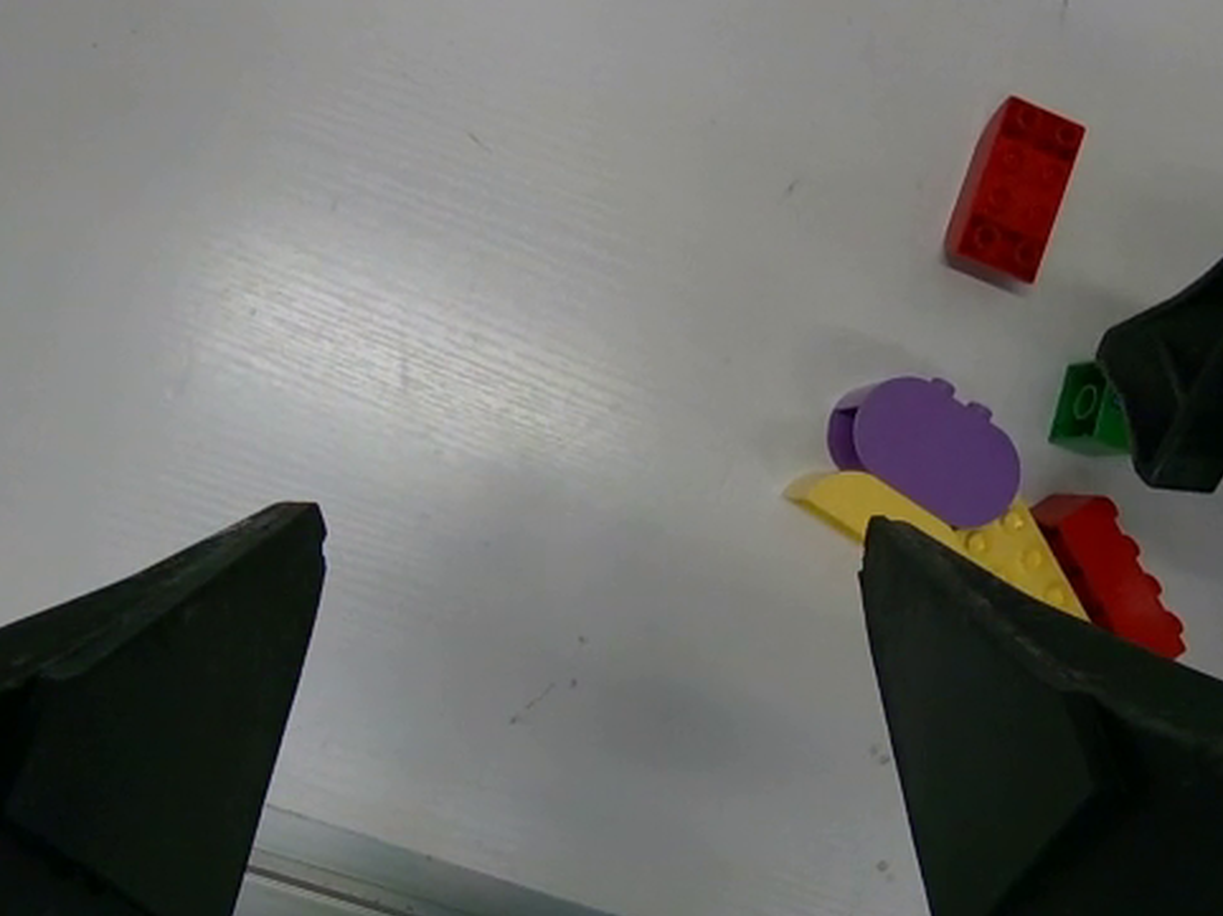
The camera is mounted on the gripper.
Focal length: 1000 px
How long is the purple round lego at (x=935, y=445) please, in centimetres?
6.7
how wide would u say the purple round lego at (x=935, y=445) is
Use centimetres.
3.7
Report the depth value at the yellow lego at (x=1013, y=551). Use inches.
13.9
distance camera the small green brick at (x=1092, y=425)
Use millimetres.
365
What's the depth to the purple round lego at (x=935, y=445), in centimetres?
34.1
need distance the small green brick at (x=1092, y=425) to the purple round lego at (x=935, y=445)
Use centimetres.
7.0
